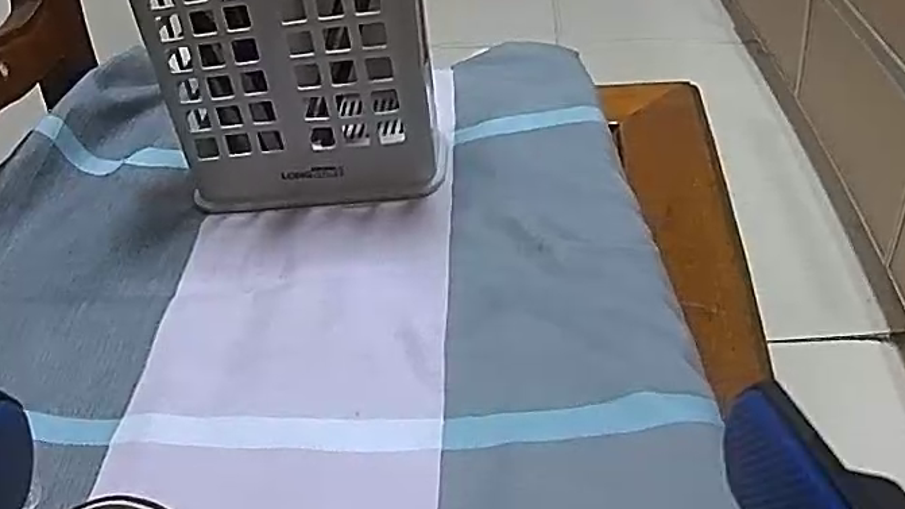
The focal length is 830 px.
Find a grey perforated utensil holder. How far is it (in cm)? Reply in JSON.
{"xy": [279, 15], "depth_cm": 38.3}
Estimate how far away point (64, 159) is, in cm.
49.3
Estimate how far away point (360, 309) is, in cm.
35.8
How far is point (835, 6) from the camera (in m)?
0.974
